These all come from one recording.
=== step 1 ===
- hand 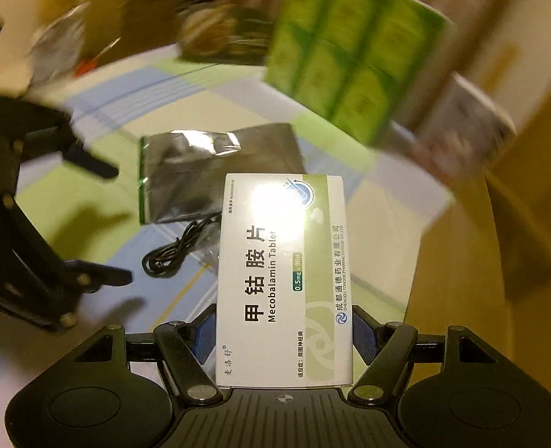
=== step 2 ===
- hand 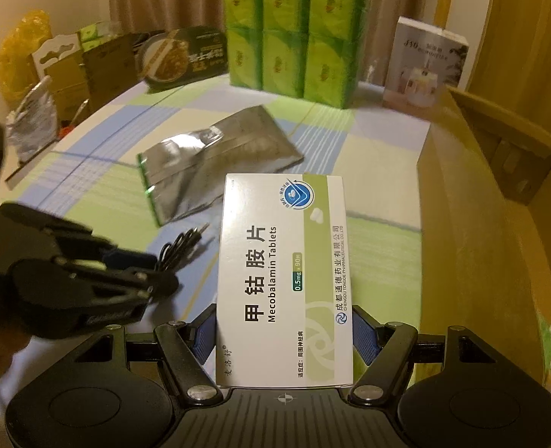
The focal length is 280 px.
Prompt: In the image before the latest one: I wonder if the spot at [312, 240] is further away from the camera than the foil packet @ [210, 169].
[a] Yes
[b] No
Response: [b]

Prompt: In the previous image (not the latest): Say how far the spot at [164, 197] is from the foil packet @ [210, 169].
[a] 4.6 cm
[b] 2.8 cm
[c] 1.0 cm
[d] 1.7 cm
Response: [a]

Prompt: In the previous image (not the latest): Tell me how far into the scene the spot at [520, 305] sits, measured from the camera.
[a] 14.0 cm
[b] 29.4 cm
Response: [b]

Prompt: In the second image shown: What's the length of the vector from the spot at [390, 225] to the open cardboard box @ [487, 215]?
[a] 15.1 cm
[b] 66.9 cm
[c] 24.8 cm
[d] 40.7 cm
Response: [a]

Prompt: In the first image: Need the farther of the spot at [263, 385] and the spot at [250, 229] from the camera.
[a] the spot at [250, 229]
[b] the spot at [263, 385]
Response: [a]

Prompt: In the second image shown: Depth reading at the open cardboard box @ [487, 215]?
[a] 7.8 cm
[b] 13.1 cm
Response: [b]

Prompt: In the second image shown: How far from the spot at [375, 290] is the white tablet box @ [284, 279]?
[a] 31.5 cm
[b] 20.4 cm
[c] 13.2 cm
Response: [c]

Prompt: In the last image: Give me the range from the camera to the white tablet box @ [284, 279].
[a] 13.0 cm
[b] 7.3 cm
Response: [a]

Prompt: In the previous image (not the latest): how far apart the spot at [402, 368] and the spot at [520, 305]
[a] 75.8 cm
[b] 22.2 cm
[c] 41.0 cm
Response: [c]

